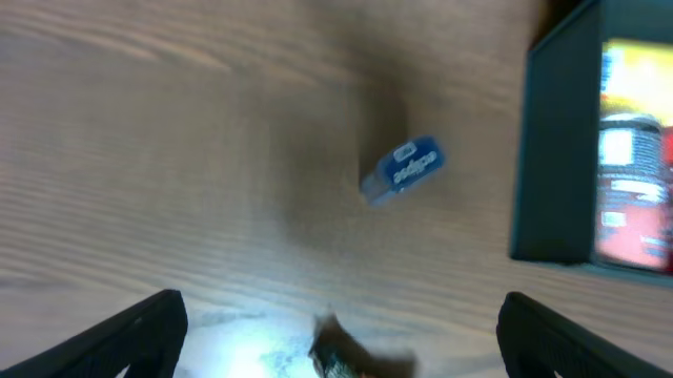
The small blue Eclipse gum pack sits 0.113 metres from the gripper's fingertips.
